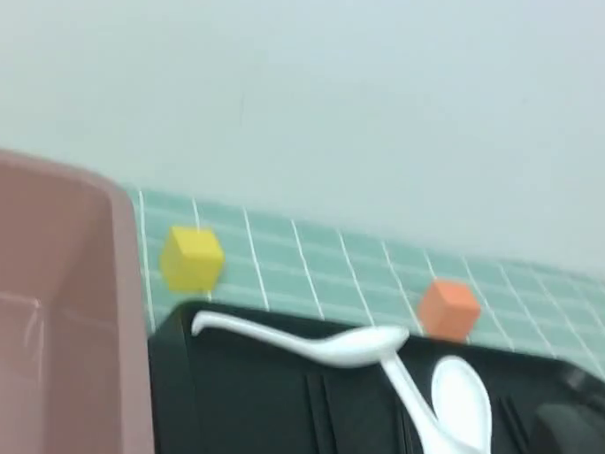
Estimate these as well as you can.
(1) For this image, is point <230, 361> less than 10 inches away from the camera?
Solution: No
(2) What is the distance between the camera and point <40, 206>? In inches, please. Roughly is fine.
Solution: Somewhere near 19 inches.
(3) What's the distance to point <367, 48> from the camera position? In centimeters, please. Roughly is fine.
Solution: The depth is 66 centimeters.
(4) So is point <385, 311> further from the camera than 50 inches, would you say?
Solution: No
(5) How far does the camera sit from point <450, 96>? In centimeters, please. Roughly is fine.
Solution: It's roughly 71 centimeters from the lens.
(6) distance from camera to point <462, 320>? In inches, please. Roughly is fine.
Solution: Estimated at 26 inches.
